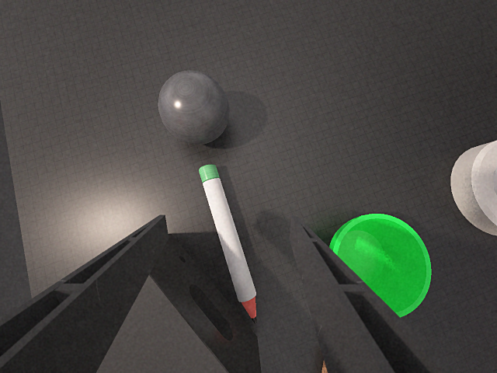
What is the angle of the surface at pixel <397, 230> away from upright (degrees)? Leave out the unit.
14

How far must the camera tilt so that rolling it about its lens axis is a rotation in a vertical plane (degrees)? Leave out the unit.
81

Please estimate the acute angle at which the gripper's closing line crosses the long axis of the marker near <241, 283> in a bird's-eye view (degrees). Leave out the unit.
71

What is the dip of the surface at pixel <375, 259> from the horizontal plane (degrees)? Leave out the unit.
0

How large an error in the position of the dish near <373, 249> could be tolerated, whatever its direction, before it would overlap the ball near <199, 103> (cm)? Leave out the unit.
12.3

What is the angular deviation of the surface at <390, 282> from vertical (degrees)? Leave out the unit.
29

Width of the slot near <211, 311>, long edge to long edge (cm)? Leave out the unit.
2.0

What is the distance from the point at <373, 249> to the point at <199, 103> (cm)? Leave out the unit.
18.9

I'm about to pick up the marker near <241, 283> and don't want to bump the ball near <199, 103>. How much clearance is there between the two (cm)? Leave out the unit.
1.8

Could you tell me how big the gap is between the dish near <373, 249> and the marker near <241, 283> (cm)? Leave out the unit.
6.2

